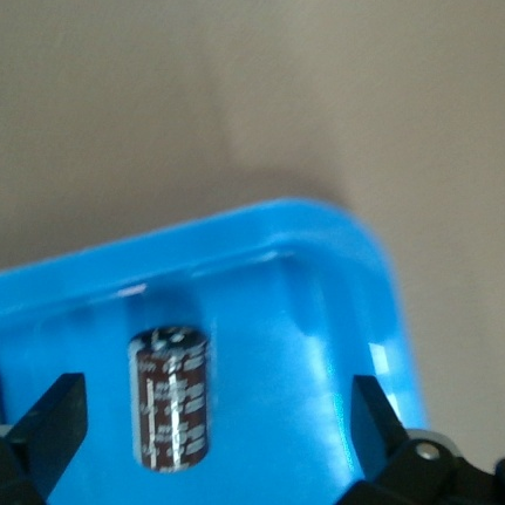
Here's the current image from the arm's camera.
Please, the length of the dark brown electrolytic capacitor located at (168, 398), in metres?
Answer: 0.053 m.
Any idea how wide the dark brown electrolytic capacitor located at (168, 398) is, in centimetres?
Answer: 2.7 cm.
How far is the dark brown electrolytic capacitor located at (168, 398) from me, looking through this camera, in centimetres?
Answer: 15.7 cm.
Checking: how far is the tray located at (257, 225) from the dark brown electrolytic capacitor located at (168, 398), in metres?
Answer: 0.068 m.
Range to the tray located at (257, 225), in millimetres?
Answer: 148 mm.
